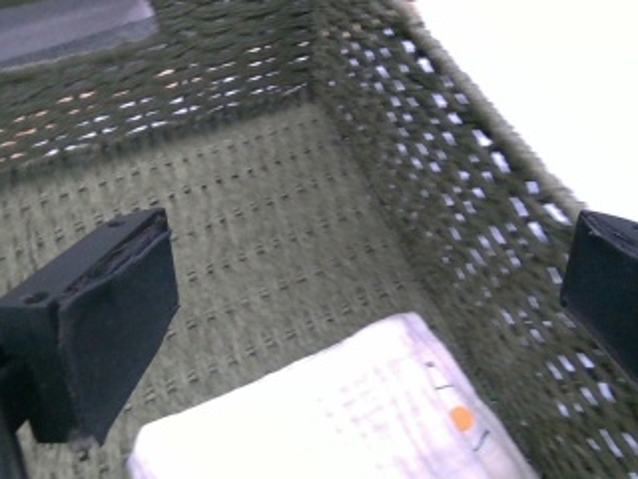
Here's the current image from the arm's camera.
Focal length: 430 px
Any basket floor in view? True or false?

true

What's the camera's distance to the cloth @ [347, 410]? Say it as you would aloud. (Use 'null' if it's out of view.)

seven inches

